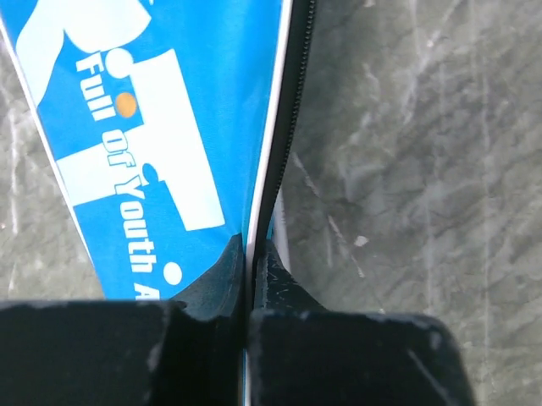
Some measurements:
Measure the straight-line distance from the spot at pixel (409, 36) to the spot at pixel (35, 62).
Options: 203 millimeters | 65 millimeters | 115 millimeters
203 millimeters

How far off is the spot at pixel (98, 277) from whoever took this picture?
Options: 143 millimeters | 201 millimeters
201 millimeters

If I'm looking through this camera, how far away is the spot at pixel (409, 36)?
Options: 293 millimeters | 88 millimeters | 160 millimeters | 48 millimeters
160 millimeters

